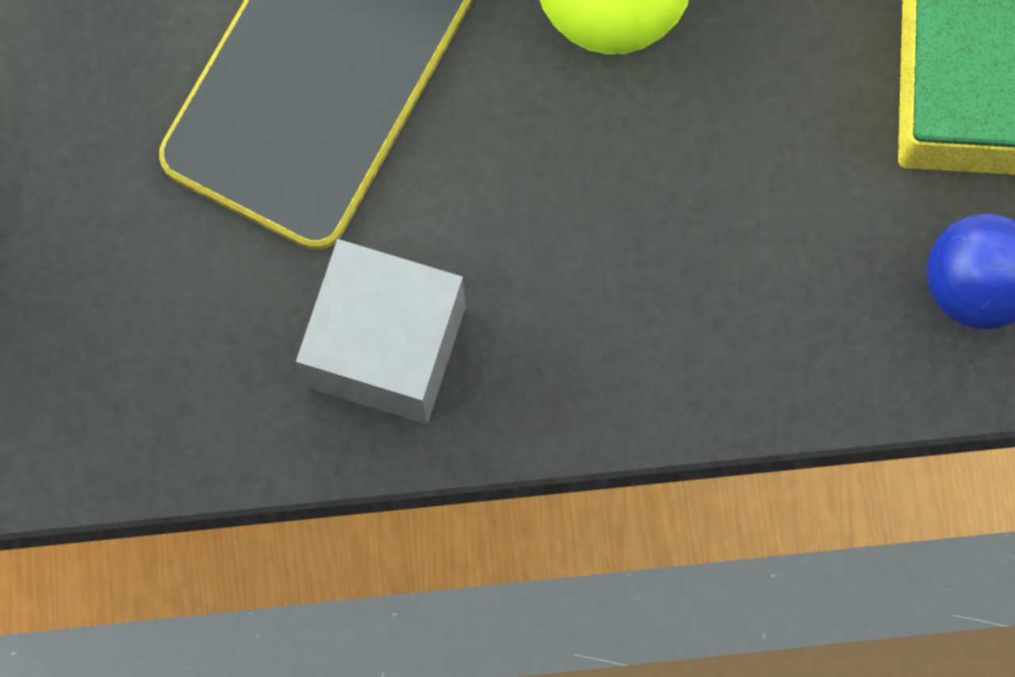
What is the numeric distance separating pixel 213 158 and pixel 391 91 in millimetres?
73

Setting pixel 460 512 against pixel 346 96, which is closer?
pixel 346 96

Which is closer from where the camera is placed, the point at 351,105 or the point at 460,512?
the point at 351,105

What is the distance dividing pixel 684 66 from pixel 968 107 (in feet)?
0.371

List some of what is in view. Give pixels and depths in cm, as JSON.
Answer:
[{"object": "ball", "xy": [975, 271], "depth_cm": 83.5}]

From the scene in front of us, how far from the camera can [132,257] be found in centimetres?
87.9

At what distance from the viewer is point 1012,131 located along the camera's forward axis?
847mm

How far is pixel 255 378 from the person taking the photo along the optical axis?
34.20 inches

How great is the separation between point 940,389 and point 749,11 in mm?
166

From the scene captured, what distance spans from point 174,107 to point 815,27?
0.252 metres

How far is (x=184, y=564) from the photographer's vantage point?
1.785m

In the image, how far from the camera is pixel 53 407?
86.7 centimetres

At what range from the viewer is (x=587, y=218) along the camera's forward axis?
88.2cm

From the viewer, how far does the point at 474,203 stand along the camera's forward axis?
0.883 metres

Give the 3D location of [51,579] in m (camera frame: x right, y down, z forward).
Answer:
(-0.354, 0.186, 1.783)

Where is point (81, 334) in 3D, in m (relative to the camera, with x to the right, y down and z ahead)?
(-0.162, -0.001, 0.873)

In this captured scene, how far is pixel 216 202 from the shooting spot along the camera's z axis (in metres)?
0.882

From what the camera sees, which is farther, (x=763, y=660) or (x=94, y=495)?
(x=94, y=495)
